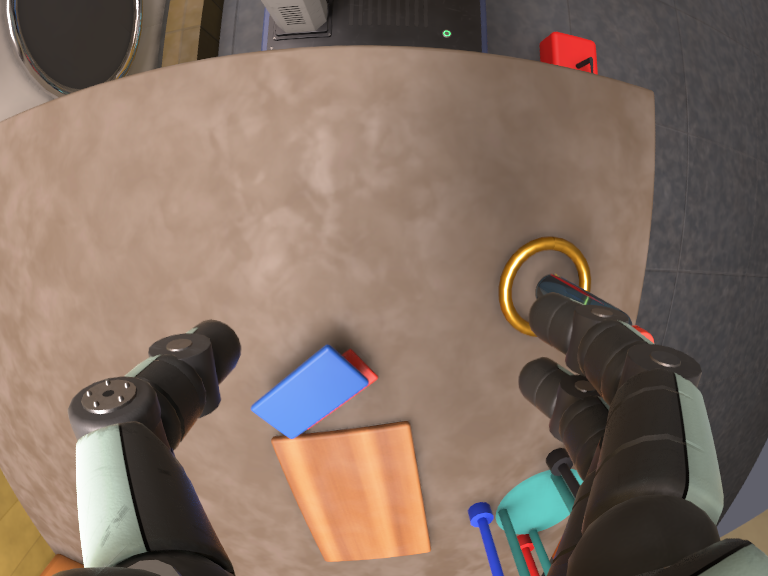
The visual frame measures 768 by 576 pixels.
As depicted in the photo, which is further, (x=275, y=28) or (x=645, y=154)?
(x=275, y=28)

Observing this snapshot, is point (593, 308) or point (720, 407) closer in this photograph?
point (593, 308)

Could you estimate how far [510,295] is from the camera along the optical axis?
305mm

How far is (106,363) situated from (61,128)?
0.256 metres

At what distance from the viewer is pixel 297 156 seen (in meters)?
0.282

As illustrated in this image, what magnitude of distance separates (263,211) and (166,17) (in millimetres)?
1070

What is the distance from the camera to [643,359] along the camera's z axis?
8.1cm

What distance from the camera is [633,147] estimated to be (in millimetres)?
281

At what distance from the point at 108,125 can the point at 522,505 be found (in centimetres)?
61.1

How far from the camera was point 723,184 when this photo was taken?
1.084 meters

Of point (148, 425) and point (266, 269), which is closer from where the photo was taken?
point (148, 425)

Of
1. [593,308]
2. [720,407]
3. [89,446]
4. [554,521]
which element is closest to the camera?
[89,446]

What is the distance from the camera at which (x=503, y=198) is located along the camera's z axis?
0.294 meters

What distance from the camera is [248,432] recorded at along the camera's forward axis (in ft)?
1.145

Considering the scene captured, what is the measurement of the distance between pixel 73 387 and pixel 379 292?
1.283 ft

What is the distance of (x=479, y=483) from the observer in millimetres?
374

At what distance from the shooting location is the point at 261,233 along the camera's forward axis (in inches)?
11.70

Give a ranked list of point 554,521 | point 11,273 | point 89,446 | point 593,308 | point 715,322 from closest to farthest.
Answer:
point 89,446, point 593,308, point 11,273, point 554,521, point 715,322

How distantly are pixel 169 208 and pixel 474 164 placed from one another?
26.2 cm

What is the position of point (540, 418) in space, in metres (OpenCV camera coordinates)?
(0.162, 0.135, 0.352)

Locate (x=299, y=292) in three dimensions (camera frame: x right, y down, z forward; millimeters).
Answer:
(-71, 4, 311)

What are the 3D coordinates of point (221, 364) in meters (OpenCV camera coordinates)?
(-0.061, 0.029, 0.131)

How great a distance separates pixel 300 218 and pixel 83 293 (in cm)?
25.5
